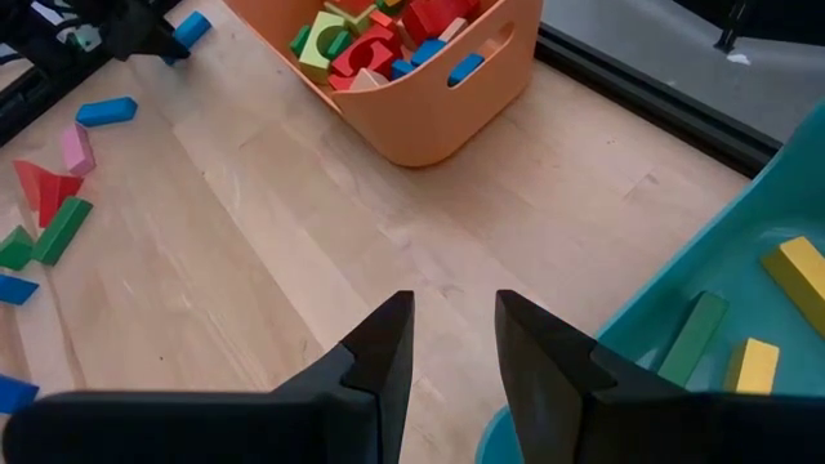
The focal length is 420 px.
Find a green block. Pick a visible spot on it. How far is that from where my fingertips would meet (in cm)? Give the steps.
Where the fingertips would meet: pixel (455, 304), depth ~ 10.9 cm
Green block: pixel (58, 233), depth ~ 43.2 cm
Ahead = object depth - fingertip depth = 43.2 - 10.9 = 32.3 cm
Right of the fingertips ~ -38.3 cm
Down from the fingertips ~ -1.8 cm
Straight-line distance = sqrt(ahead**2 + right**2 + down**2) = sqrt(32.3**2 + (-38.3)**2 + (-1.8)**2) = 50.1 cm
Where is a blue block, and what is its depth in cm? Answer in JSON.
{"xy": [110, 111], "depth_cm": 49.6}
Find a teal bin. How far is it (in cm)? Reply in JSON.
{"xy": [775, 213], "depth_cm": 24.9}
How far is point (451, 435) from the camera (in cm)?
26.8
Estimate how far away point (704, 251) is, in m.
0.23
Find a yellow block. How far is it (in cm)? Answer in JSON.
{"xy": [794, 263], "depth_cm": 23.1}
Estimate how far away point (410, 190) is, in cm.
35.2
